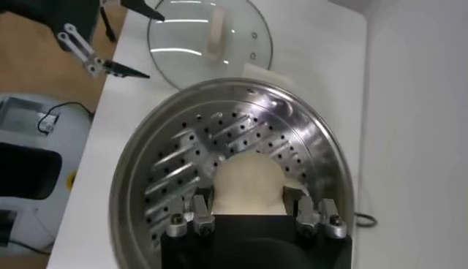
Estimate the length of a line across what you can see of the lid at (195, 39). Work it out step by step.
Actual span ≈ 28.0 cm
Opposite edges: (149, 49), (266, 24)
Apparent span = √((266 - 149)² + (49 - 24)²) = 120 px
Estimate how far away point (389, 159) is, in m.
0.500
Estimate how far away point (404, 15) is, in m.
0.549
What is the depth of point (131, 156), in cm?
27.0
